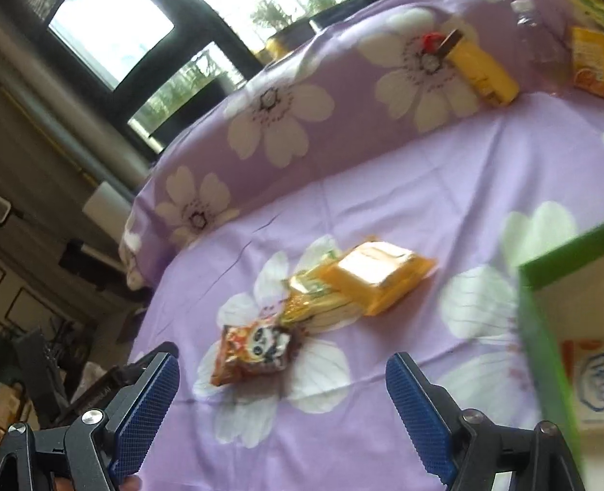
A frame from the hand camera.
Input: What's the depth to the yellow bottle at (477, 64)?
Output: around 34.2 cm
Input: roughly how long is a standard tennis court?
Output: About 23.8 m (78 ft)
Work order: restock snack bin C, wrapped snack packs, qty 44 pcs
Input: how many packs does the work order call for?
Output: 44 pcs
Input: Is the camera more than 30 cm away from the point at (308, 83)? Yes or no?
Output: yes
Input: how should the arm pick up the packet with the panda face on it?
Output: Close on it gently so the wrapper doesn't tear and whatever is inside isn't crushed.
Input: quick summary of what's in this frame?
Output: An open gripper with blue pads faces a few shiny wrapped snacks on a purple floral cloth, with a green-edged box on the right and a window behind.
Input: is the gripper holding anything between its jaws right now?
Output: No, the jaws are open and nothing is gripped between them.
